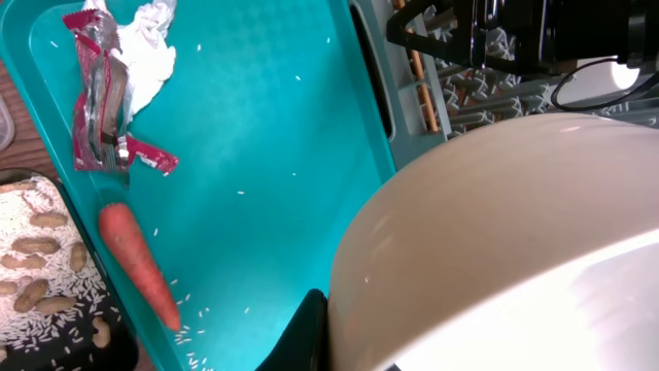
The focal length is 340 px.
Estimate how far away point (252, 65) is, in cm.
33.2
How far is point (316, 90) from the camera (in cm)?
36.1
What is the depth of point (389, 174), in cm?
39.5
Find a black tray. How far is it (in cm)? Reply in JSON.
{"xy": [117, 357], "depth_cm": 29.9}
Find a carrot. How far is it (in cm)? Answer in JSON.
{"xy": [119, 231], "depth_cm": 27.2}
